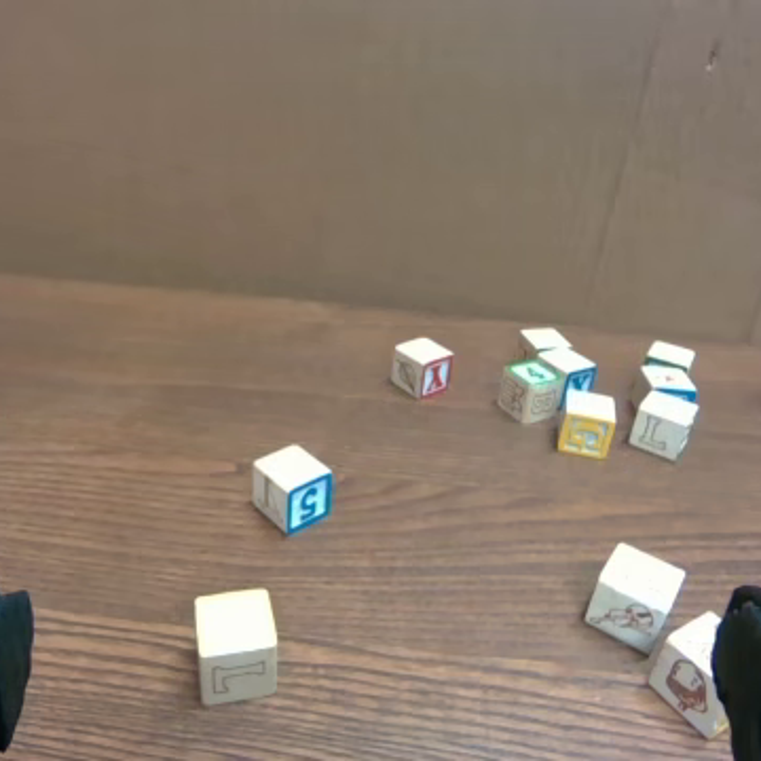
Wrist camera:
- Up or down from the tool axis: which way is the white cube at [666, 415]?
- Down.
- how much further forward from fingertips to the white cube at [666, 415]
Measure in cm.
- About 30.9 cm.
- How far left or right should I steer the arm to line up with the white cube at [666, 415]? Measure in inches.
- Right by 7.9 in.
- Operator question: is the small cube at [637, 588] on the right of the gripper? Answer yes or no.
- Yes.
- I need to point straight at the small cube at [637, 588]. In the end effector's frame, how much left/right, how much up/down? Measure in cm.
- Right by 12.7 cm, then down by 14.0 cm.
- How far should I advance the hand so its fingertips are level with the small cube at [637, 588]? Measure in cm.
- About 15.8 cm.
